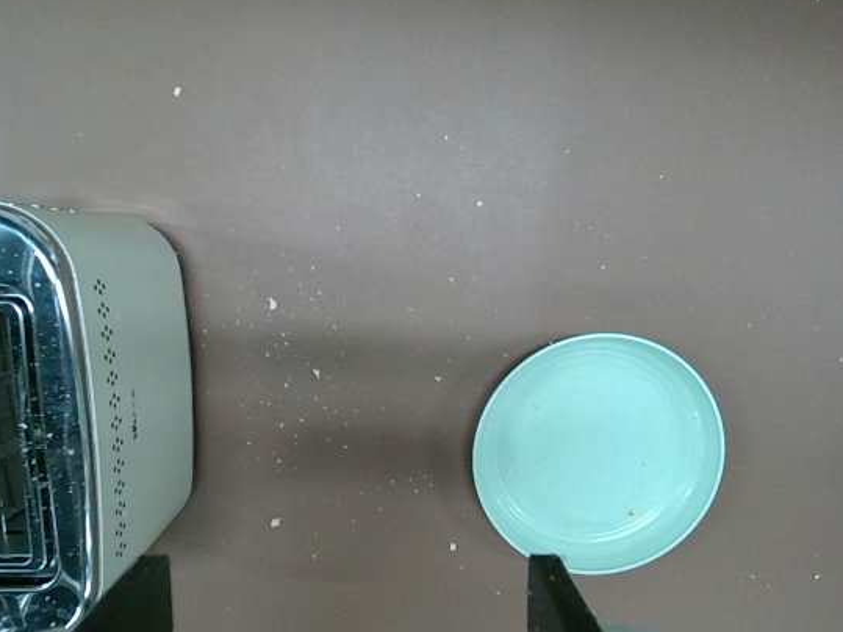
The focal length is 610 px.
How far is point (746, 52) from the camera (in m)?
0.452
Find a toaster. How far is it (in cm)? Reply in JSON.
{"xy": [46, 315], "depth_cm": 30.4}
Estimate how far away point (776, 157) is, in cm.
46.3
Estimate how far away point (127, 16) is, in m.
0.453
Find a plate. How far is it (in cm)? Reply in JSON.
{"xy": [598, 457], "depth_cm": 49.5}
